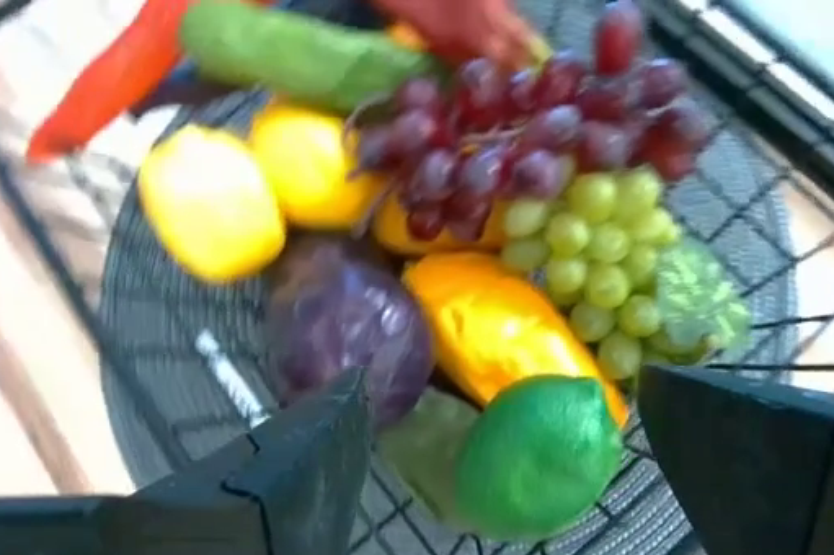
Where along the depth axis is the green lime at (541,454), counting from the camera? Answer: It's 170 mm away.
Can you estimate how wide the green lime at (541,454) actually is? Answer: My estimate is 54 mm.
